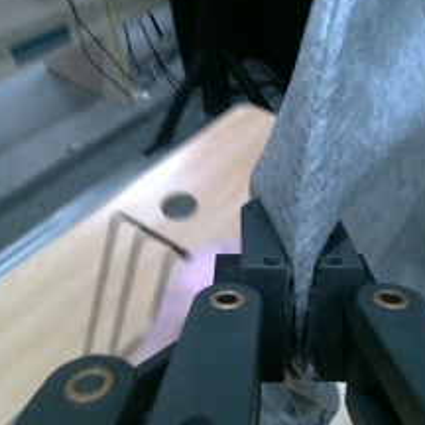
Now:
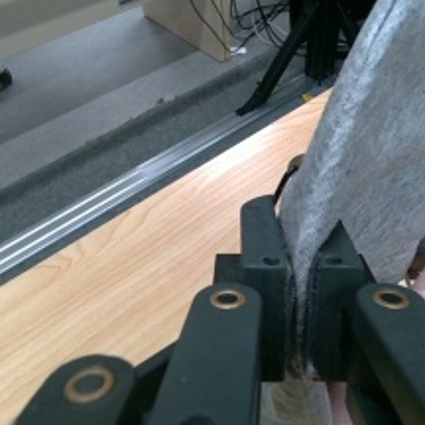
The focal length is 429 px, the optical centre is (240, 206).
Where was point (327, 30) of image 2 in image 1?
[217, 72]
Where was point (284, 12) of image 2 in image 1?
[178, 59]
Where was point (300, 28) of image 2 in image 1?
[193, 73]
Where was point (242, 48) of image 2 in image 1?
[144, 92]
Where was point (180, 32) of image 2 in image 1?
[82, 82]
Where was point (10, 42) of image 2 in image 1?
out of view
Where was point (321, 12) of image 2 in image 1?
[209, 58]
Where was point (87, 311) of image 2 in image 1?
out of view
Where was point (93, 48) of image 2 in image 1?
out of view
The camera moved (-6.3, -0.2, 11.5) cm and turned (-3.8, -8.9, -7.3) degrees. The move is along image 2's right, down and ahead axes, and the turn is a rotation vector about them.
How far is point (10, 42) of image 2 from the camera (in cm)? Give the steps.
In image 1: out of view, so can't triangulate
Depth ≈ 114.4 cm
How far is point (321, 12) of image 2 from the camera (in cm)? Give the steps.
In image 1: (209, 58)
Lens distortion: small
Corrected for the turn = (209, 58) rotated by (3.8, 8.9, 7.3) degrees = (297, 26)
Shift in x = 297 − 321 = -24 px
Pixels from centre = 297 − 240 = 57 px
Depth = (focal length × move right − pixels from centre × move ahead) ÷ shift = (429 × (-6.3) − 57 × 11.5) ÷ (-24) = (-2702.7 − 655.5) ÷ (-24) = -3358.2 ÷ (-24) = 139.9 cm
